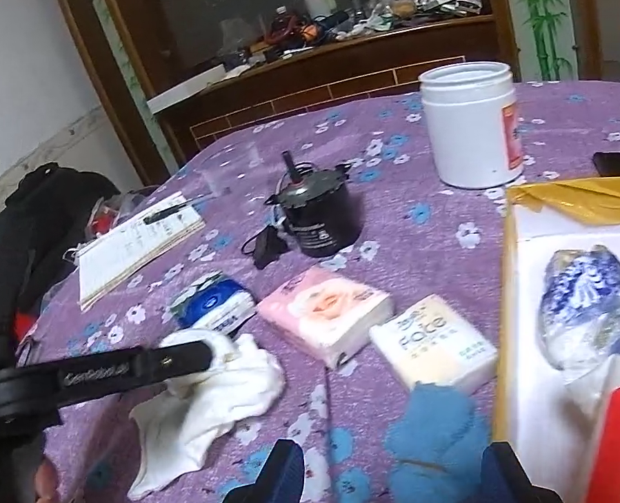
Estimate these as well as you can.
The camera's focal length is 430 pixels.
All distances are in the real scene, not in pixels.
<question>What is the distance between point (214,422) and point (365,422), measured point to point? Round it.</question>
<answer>9 centimetres.</answer>
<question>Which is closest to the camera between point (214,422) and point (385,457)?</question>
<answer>Point (385,457).</answer>
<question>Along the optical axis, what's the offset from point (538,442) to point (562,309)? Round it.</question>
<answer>3 centimetres.</answer>
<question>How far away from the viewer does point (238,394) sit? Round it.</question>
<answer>23 centimetres.</answer>
